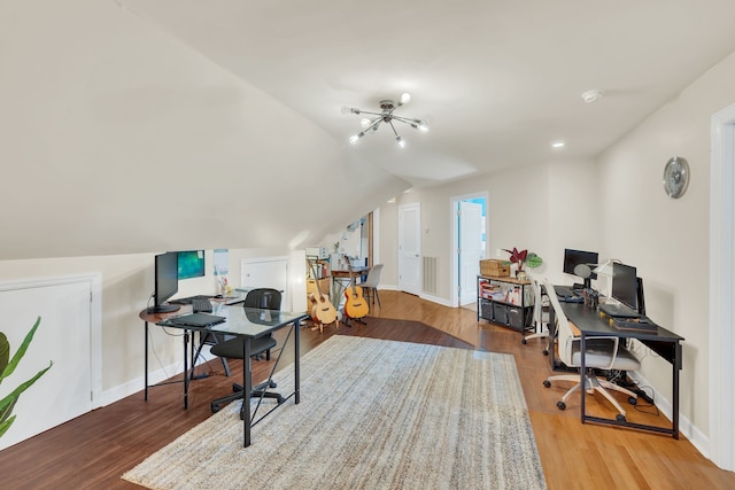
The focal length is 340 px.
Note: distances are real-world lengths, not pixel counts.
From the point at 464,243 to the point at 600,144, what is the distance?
294 cm

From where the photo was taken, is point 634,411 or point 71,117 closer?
point 71,117

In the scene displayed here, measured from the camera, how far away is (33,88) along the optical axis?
59.1 inches

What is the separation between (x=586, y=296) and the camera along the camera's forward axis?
11.1 feet

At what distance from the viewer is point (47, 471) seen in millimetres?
2037

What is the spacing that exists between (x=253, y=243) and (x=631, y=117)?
13.5 ft

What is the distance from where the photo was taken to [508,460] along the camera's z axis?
6.86 feet

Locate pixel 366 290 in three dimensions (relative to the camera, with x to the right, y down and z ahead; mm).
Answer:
(-12, 991, 7434)

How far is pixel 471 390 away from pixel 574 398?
32.7 inches

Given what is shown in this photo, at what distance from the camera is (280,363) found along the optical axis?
12.2ft

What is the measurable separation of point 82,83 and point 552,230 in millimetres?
4935

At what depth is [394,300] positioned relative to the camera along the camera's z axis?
7.16 meters

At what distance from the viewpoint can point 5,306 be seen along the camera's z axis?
2.24 metres

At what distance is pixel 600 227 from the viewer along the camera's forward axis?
4.38 metres

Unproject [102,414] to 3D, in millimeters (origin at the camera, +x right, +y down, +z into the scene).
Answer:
(-2035, 1307, 2650)

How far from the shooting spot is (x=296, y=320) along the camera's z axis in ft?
9.20

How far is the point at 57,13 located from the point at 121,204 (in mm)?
1282

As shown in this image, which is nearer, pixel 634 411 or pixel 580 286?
pixel 634 411

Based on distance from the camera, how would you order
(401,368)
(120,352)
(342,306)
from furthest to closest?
(342,306) → (401,368) → (120,352)

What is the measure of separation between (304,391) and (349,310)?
2234 millimetres

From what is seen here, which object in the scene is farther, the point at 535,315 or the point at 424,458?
the point at 535,315

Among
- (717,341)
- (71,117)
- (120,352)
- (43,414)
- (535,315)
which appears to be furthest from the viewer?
(535,315)

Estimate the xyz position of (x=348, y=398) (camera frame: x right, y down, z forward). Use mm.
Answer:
(-158, 1283, 2873)
